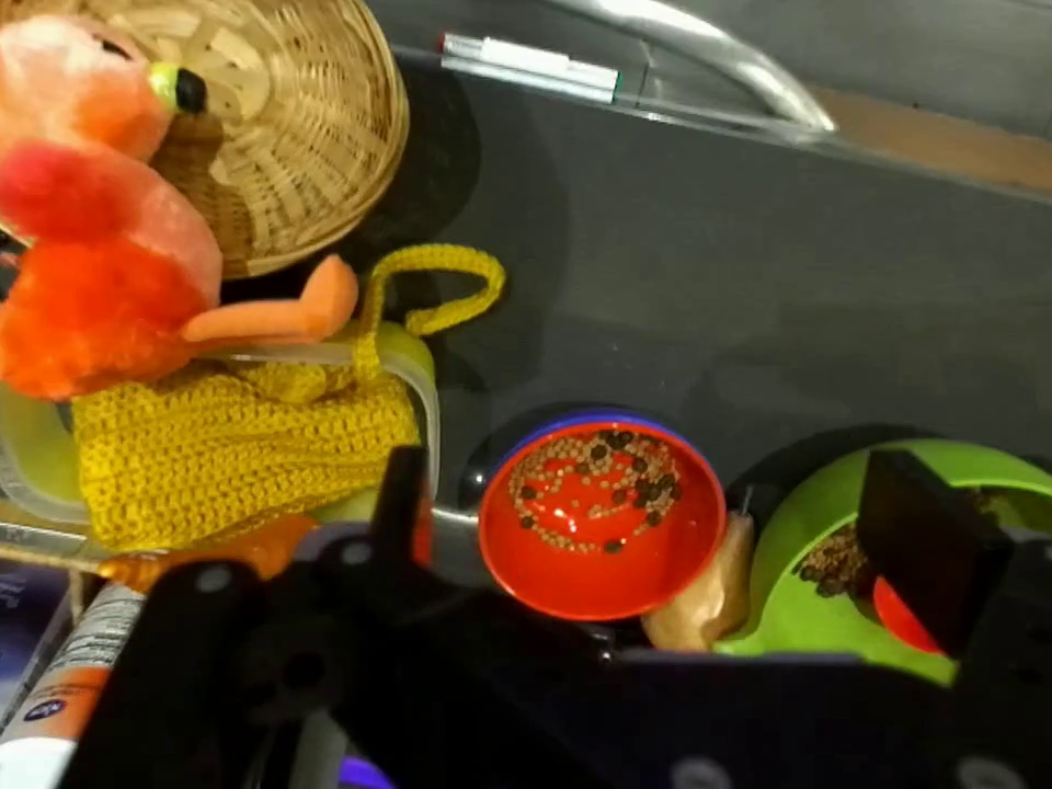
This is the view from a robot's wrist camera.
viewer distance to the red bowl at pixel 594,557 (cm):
51.4
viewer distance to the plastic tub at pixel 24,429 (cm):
44.2
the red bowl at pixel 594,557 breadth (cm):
13.9
